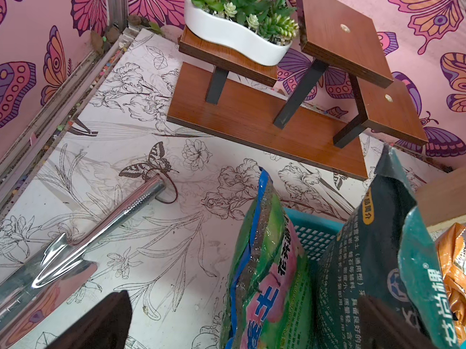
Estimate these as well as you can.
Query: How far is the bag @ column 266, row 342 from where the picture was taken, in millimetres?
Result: 211 millimetres.
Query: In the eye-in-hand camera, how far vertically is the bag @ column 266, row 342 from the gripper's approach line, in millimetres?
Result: 133 millimetres down.
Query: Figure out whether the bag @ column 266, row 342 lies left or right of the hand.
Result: Right.
